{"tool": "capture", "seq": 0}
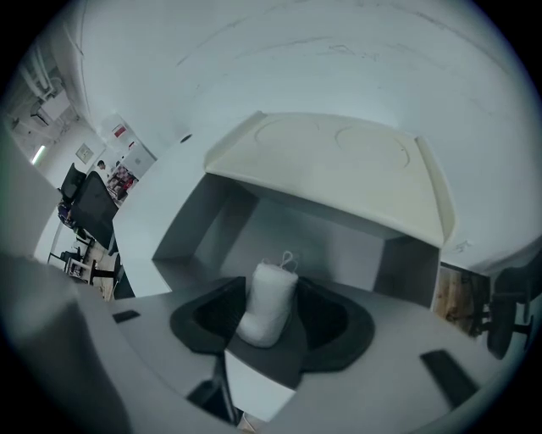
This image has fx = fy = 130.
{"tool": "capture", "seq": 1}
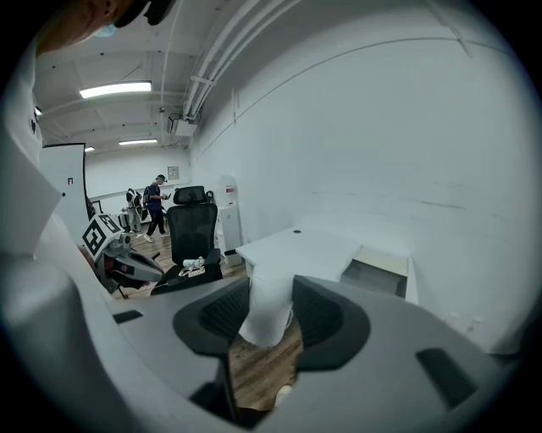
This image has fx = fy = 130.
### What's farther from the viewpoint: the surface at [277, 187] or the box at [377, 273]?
surface at [277, 187]

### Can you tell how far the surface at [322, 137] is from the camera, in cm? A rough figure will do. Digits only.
78

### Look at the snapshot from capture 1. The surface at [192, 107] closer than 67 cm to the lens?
No.

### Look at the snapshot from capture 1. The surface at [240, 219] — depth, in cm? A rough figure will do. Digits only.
185

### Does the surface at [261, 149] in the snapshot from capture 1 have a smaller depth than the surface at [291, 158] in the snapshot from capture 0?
No.

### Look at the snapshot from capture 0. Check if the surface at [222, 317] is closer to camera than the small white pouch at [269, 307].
Yes.

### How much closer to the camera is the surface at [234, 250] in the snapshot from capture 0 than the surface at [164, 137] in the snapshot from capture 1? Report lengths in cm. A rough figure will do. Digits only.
257

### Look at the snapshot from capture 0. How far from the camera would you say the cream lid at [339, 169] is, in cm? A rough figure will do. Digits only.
9

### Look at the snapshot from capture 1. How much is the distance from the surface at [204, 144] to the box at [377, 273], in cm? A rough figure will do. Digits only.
352

